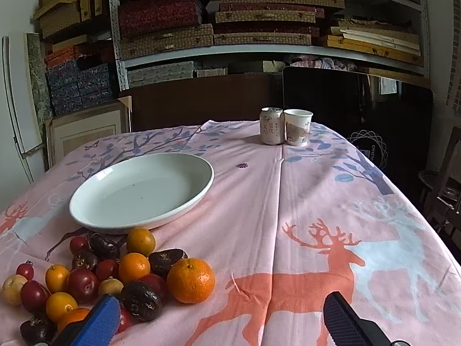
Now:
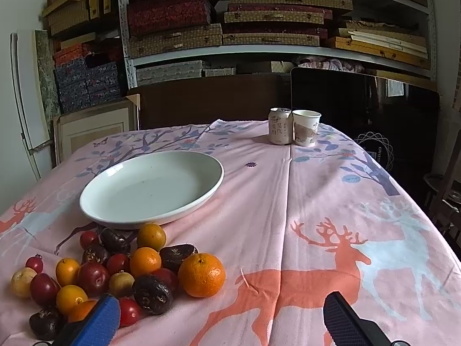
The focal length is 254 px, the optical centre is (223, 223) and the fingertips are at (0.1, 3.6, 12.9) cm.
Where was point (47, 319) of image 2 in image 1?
[37, 326]
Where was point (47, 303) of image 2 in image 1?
[37, 310]
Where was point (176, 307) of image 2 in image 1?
[165, 313]
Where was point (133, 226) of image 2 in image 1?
[122, 231]
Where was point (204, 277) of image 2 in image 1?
[192, 283]
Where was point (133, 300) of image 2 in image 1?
[122, 306]
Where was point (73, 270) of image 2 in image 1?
[62, 276]
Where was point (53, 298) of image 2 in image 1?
[43, 306]
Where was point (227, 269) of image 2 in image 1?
[217, 273]
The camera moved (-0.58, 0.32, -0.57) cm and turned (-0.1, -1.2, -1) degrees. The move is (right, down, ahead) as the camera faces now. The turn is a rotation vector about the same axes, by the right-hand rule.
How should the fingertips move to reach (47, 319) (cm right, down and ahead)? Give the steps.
In image 1: (37, 326)
Lens distortion: too large to triangulate
Estimated depth ≈ 20.4 cm
Right of the camera ≈ -18.4 cm
Down from the camera ≈ 9.9 cm
Offset = (right, down, depth) - fingertips = (-18.4, 9.9, 20.4) - (0.1, 3.6, 12.9) = (-18.5, 6.3, 7.5) cm
Would closing now pinch that exact spot? no
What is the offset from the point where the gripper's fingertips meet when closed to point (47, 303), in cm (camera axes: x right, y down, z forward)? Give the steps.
In image 1: (37, 310)
Lens distortion: too large to triangulate
Estimated depth ≈ 23.1 cm
Right of the camera ≈ -20.4 cm
Down from the camera ≈ 9.2 cm
Offset = (right, down, depth) - fingertips = (-20.4, 9.2, 23.1) - (0.1, 3.6, 12.9) = (-20.5, 5.6, 10.2) cm
Would closing now pinch that exact spot? no
